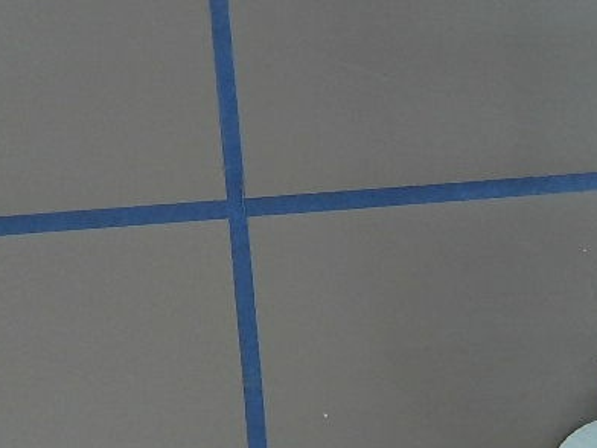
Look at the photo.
> The surface at 596,177 is less than 200 millimetres from camera, true? Format: JSON
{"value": false}
> What's the z-distance of the surface at 124,285 from the camera (mm)? Format: JSON
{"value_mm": 370}
> what is distance of the surface at 102,226 to the camera
(in mm) Format: JSON
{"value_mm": 372}
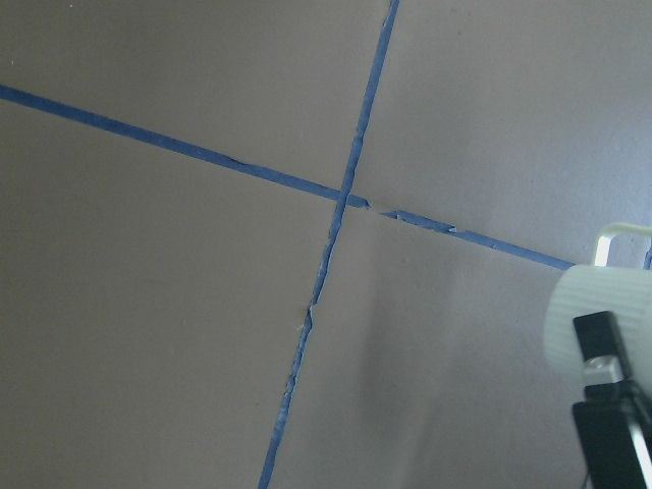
> The surface at 438,369 is less than 210 millimetres from camera, true? Format: JSON
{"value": false}
> What's the z-distance of the surface at 480,300 from the camera (mm)? Format: JSON
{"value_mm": 499}
> what is distance of the surface at 420,472 to the camera
(in mm) Format: JSON
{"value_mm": 496}
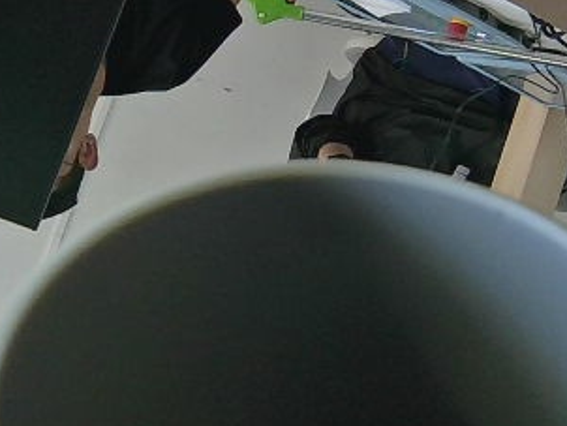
> The surface at 385,353 is less than 300 millimetres from camera, true? Format: JSON
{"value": true}
> What's the z-distance of the surface at 413,0 from the camera (mm)? Format: JSON
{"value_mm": 1257}
> what is distance of the surface at 57,351 to the camera
(in mm) Format: JSON
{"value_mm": 115}
